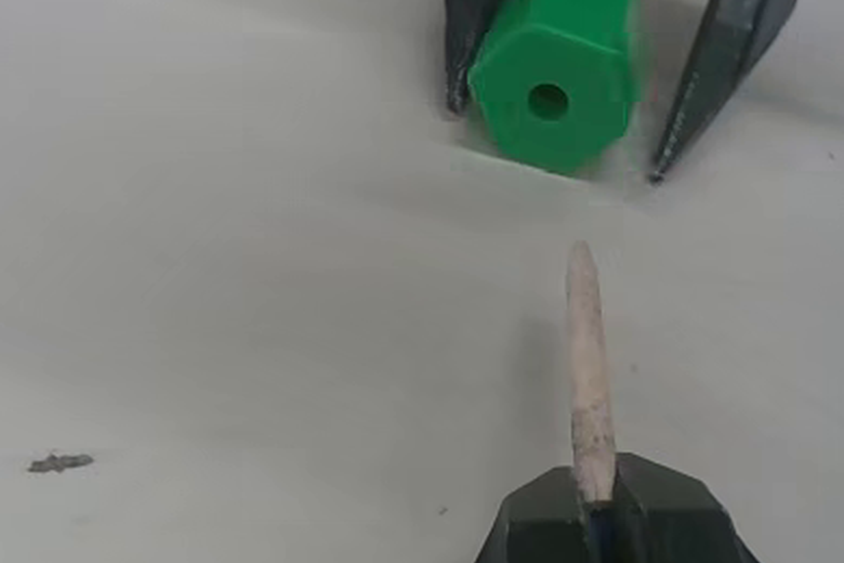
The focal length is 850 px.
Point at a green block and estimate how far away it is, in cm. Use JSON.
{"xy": [555, 79], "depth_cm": 15.2}
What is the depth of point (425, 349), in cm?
13.5
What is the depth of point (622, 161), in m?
0.177
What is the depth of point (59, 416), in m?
0.118
